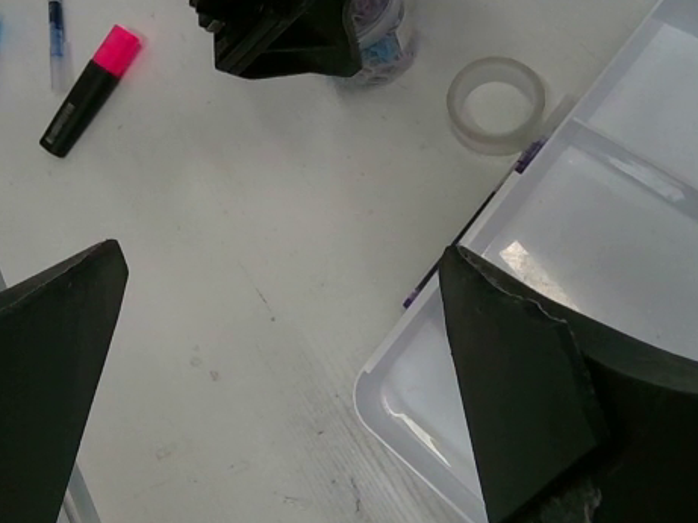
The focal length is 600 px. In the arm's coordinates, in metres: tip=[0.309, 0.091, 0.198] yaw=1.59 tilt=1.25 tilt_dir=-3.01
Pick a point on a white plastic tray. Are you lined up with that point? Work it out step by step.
White plastic tray: at (647, 219)
Spot straight below the gripper: (393, 325)
Offset right in the picture: about 0.119 m
Offset up in the picture: about 0.049 m
Picture right, in the arm's axes = (cos(yaw), sin(yaw)) = (cos(1.59), sin(1.59)) = (-0.019, 1.000)
Picture up, in the arm's axes = (-sin(yaw), cos(yaw)) = (-1.000, -0.019)
Move = offset right * picture right + offset up * picture up = 0.119 * (-0.019, 1.000) + 0.049 * (-1.000, -0.019) = (-0.051, 0.118) m
Goal = tip + move = (0.309, 0.091) + (-0.051, 0.118) = (0.258, 0.209) m
Length of the move = sqrt((-0.051)^2 + 0.118^2) = 0.129 m
Lined up (within 0.02 m)? 0.129 >= 0.02, so no
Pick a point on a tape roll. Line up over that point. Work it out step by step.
Tape roll: at (495, 70)
Spot straight below the gripper: (393, 325)
Offset right in the picture: about 0.058 m
Offset up in the picture: about 0.140 m
Picture right, in the arm's axes = (cos(yaw), sin(yaw)) = (cos(1.59), sin(1.59)) = (-0.019, 1.000)
Picture up, in the arm's axes = (-sin(yaw), cos(yaw)) = (-1.000, -0.019)
Move = offset right * picture right + offset up * picture up = 0.058 * (-0.019, 1.000) + 0.140 * (-1.000, -0.019) = (-0.141, 0.055) m
Goal = tip + move = (0.309, 0.091) + (-0.141, 0.055) = (0.168, 0.146) m
Length of the move = sqrt((-0.141)^2 + 0.055^2) = 0.151 m
Lined up already (within 0.02 m)? 0.151 >= 0.02, so no
